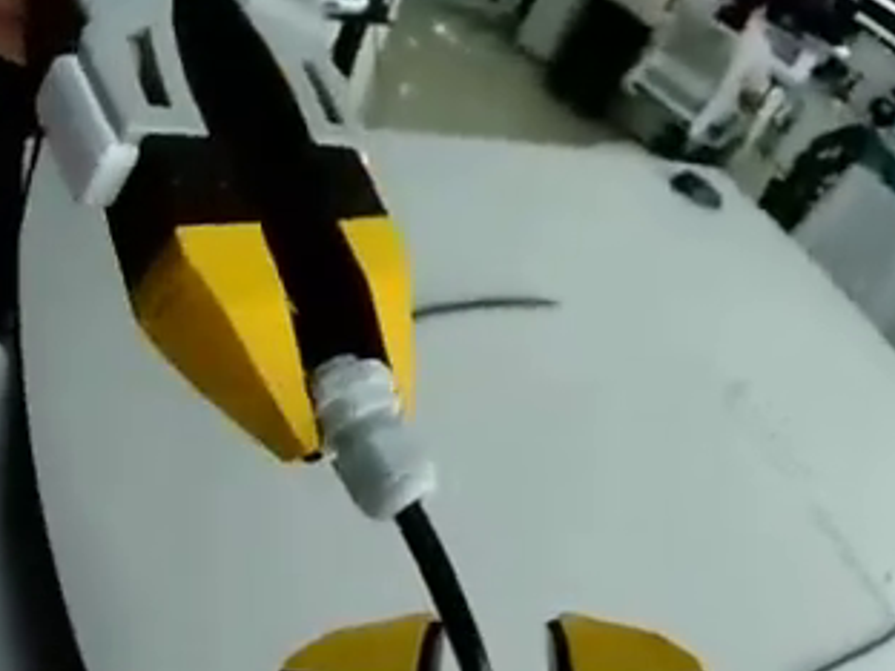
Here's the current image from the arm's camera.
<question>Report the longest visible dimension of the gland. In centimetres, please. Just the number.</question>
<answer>3</answer>
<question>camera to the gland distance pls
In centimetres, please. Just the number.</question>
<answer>11</answer>
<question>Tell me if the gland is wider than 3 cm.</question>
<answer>Nope.</answer>
